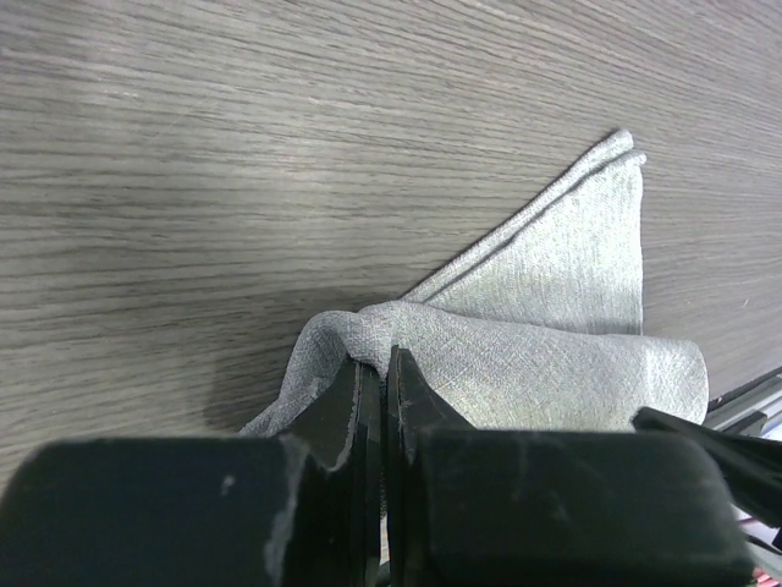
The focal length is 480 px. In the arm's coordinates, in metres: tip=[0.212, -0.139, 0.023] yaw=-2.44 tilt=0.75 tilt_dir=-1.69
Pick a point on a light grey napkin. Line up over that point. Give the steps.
Light grey napkin: at (522, 330)
Spot straight below the gripper: (358, 338)
Offset right in the image ≈ 0.065 m
Offset up in the image ≈ -0.011 m
Image right, in the arm's axes = (cos(yaw), sin(yaw)) = (cos(-2.44), sin(-2.44)) = (-0.764, -0.645)
Image up, in the arm's axes = (-sin(yaw), cos(yaw)) = (0.645, -0.764)
Move = offset right × image right + offset up × image up = 0.065 × (-0.764, -0.645) + (-0.011) × (0.645, -0.764) = (-0.057, -0.034) m
Target = tip + move = (0.212, -0.139) + (-0.057, -0.034) = (0.155, -0.173) m
Length of the move = √((-0.057)² + (-0.034)²) = 0.066 m
Lined up before the move (within 0.02 m)? 0.066 ≥ 0.02, so no
